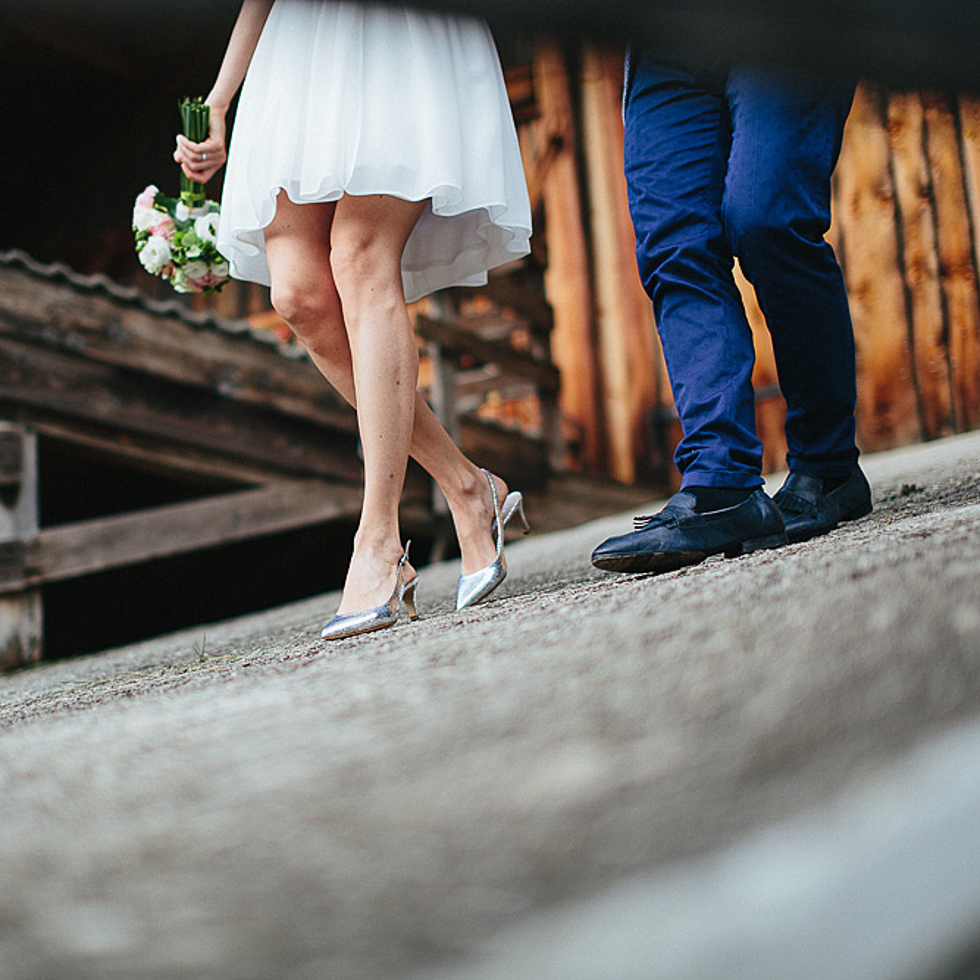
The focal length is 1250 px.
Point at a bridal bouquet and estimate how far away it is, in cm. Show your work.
Location: (181, 225)
Endpoints: (181, 291), (184, 100)
Size in pixels = √((184 - 181)² + (291 - 100)²) = 191 px
Physical size ≈ 33.8 cm
Distance from the camera = focal length × physical size / size in pixels = 1250 × 33.8 / 191 = 221.2 cm
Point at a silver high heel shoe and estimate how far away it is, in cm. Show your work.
Location: (498, 567)
Endpoints: (465, 609), (513, 491)
Size in pixels = √((513 - 465)² + (609 - 491)²) = 127 px
Physical size ≈ 18.7 cm
Distance from the camera = focal length × physical size / size in pixels = 1250 × 18.7 / 127 = 184.1 cm
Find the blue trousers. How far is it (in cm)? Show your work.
Location: (773, 228)
Endpoints: (711, 66), (761, 484)
Size in pixels = √((761 - 711)² + (484 - 66)²) = 421 px
Physical size ≈ 60.6 cm
Distance from the camera = focal length × physical size / size in pixels = 1250 × 60.6 / 421 = 179.9 cm
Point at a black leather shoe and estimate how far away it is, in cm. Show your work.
Location: (692, 535)
Endpoints: (591, 556), (780, 517)
Size in pixels = √((780 - 591)² + (556 - 517)²) = 193 px
Physical size ≈ 25.9 cm
Distance from the camera = focal length × physical size / size in pixels = 1250 × 25.9 / 193 = 167.7 cm
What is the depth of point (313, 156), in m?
1.751
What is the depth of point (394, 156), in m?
1.742
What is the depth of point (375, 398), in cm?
176.3
